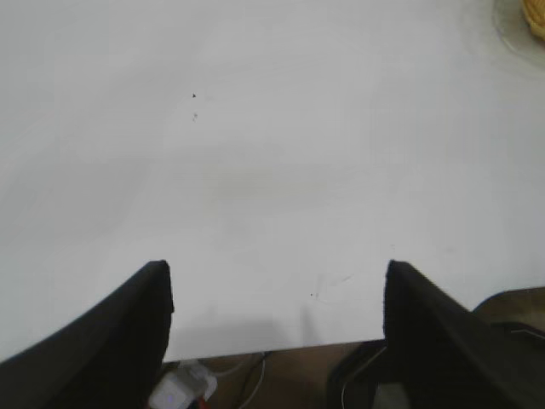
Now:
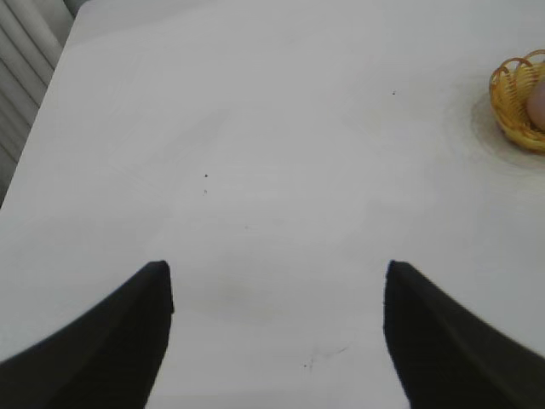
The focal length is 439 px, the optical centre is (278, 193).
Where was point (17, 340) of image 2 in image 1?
[28, 282]
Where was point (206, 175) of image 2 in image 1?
[194, 95]
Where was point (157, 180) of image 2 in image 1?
[142, 102]
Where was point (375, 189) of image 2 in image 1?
[380, 103]
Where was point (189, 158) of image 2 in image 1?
[173, 73]
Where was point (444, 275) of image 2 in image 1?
[450, 198]
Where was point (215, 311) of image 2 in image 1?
[219, 245]
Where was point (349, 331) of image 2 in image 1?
[353, 260]
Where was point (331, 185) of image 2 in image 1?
[333, 100]
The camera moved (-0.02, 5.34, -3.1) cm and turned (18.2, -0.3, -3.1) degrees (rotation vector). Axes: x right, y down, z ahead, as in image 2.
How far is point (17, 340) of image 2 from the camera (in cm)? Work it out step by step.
Same point in image 1: (28, 282)
Lens distortion: small
With the camera's turn undone = (28, 282) rotated by (-18.2, 0.3, 3.1) degrees = (-8, 426)
Disparity in y = 426 − 340 = 86 px
Pixels from centre = 426 − 193 = 233 px
Depth = (focal length × move down − pixels from centre × move ahead) ÷ disparity = (439 × 5.34 − 233 × (-3.1)) ÷ 86 = (2344.26 − (-722.3)) ÷ 86 = 3066.56 ÷ 86 = 35.7 cm
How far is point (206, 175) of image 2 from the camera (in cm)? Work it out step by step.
Same point in image 1: (194, 95)
Lens distortion: small
With the camera's turn undone = (194, 95) rotated by (-18.2, 0.3, 3.1) degrees = (200, 232)
Disparity in y = 232 − 175 = 57 px
Pixels from centre = 232 − 193 = 39 px
Depth = (focal length × move down − pixels from centre × move ahead) ÷ disparity = (439 × 5.34 − 39 × (-3.1)) ÷ 57 = (2344.26 − (-120.9)) ÷ 57 = 2465.16 ÷ 57 = 43.2 cm
